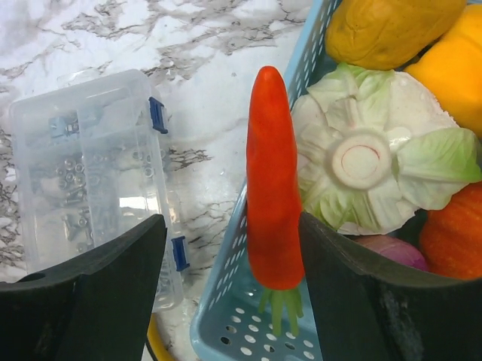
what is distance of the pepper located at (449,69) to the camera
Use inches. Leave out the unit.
7.1
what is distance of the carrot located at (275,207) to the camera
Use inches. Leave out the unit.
6.5
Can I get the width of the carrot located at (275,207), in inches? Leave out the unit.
1.2
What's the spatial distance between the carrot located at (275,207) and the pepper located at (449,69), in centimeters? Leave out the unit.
13.9
